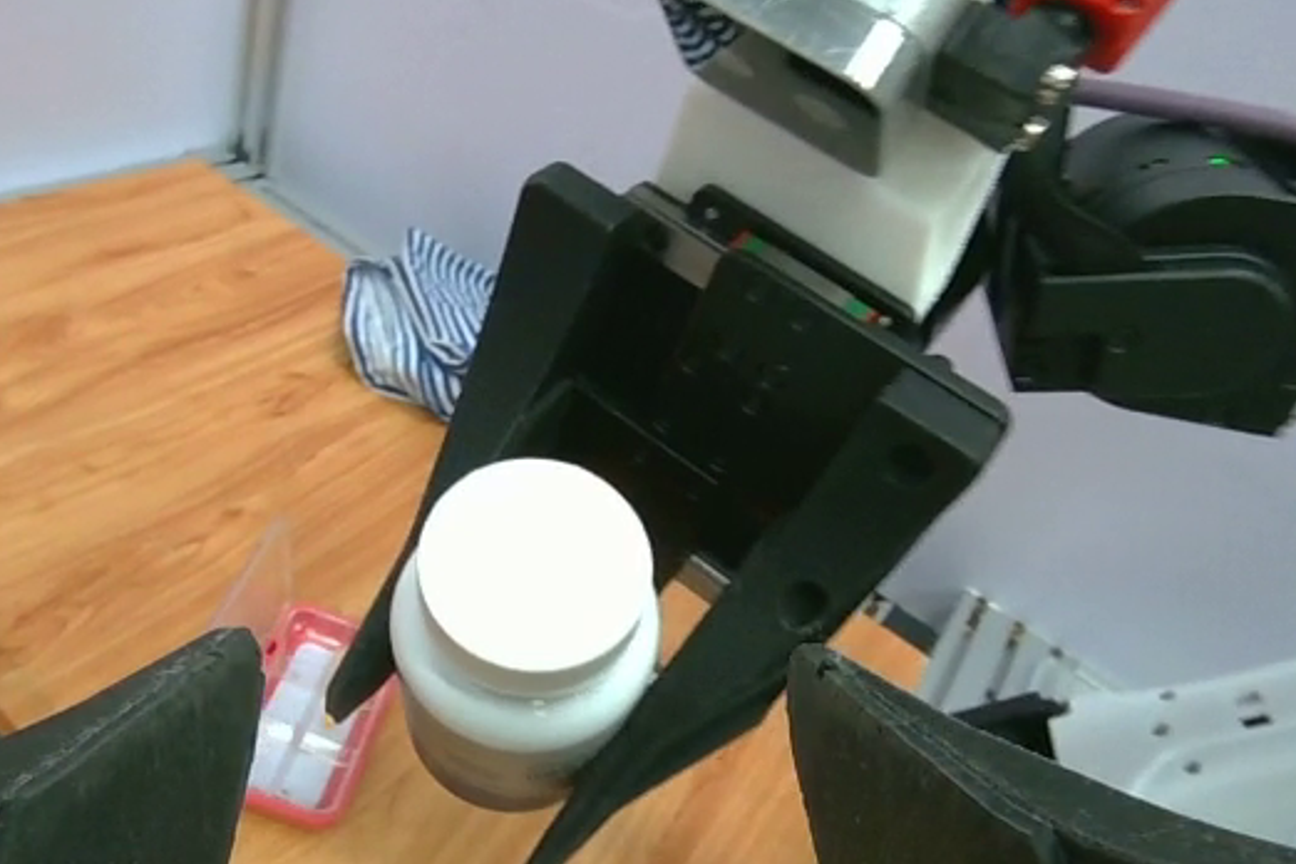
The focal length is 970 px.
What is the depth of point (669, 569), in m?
0.237
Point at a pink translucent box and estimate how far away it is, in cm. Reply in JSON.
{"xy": [309, 765], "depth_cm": 44.8}
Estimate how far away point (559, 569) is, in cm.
15.8
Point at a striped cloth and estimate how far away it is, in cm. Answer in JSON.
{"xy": [418, 301], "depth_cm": 70.5}
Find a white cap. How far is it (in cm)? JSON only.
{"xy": [535, 554], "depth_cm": 15.9}
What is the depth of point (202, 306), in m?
0.680
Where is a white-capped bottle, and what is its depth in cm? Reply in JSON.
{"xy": [522, 619], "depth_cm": 15.4}
